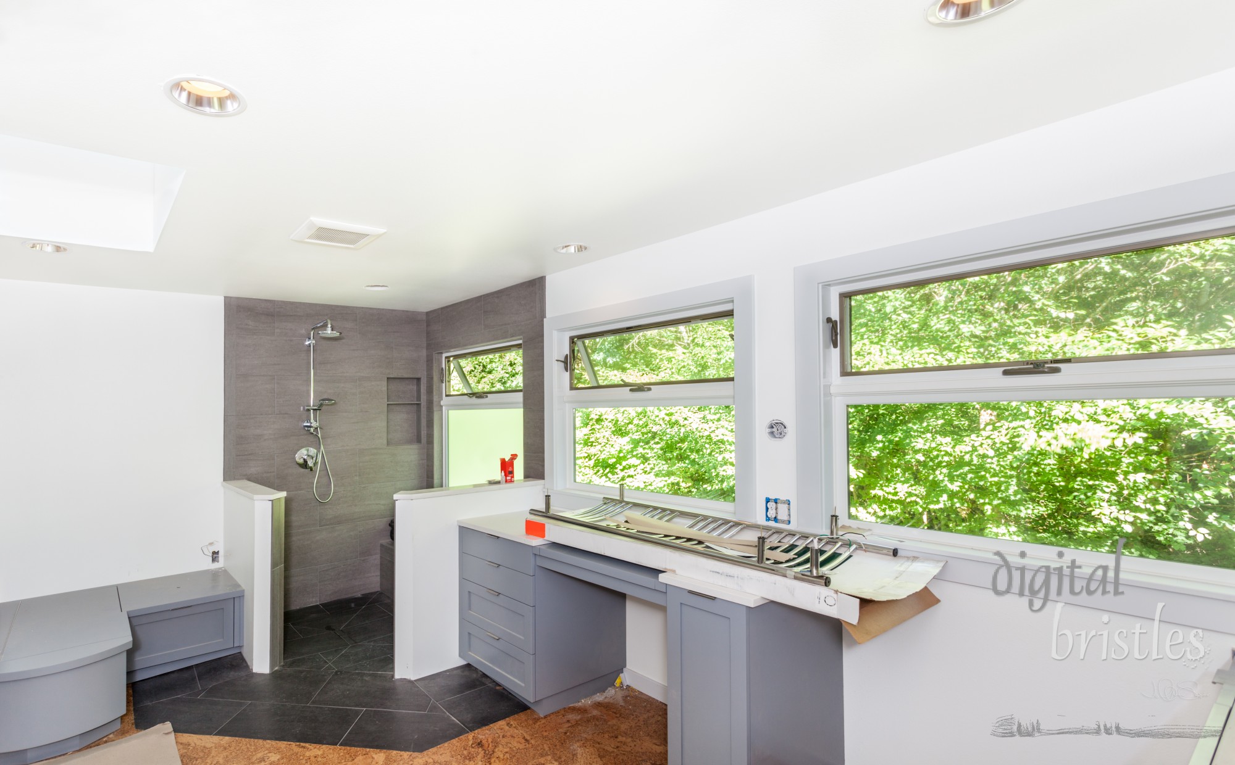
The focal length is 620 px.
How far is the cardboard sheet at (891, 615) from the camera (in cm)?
183.2
